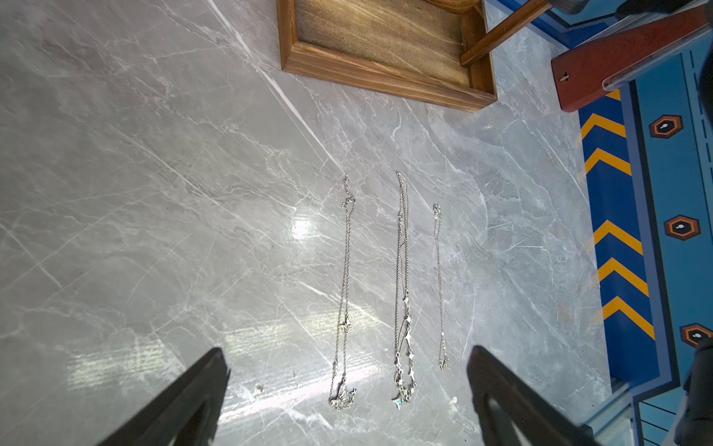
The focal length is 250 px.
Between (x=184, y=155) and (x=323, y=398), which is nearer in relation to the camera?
(x=184, y=155)

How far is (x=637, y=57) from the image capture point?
1.432ft

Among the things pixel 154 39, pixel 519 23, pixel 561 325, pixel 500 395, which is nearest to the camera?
pixel 500 395

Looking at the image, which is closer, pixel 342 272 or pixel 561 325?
pixel 342 272

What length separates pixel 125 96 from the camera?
191 millimetres

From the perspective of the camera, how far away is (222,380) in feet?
0.298

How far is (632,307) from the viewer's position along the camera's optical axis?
55.0 centimetres

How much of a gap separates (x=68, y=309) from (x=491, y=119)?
1.746ft

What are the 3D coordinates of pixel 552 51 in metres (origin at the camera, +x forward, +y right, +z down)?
(0.539, 0.441, -0.338)

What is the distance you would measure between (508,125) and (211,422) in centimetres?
52.3

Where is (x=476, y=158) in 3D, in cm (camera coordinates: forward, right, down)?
(38.2, 19.5, -8.6)

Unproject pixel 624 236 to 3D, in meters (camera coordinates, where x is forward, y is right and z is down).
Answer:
(0.563, 0.624, 0.038)

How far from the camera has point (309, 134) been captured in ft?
0.846

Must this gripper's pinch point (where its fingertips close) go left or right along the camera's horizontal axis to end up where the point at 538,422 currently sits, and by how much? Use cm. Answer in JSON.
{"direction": "right", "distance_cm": 4.8}

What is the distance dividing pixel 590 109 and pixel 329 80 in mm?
719

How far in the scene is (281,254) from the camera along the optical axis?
233mm

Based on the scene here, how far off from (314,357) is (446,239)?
0.214 m

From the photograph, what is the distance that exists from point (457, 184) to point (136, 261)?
363 mm

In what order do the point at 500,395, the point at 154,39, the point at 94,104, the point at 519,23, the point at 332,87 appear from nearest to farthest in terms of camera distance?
the point at 500,395 → the point at 94,104 → the point at 154,39 → the point at 332,87 → the point at 519,23

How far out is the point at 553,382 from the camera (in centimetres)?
41.9

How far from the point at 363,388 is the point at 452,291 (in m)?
0.159

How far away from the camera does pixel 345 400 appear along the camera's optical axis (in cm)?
24.8

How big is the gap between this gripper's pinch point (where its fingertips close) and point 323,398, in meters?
0.182

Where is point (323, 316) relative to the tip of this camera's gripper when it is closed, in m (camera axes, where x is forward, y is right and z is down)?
(0.151, -0.025, 0.040)

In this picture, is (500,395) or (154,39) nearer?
(500,395)

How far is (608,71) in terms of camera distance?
466mm

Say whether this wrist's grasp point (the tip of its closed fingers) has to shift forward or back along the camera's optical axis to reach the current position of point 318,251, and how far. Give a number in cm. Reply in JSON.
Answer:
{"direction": "forward", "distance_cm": 15.5}
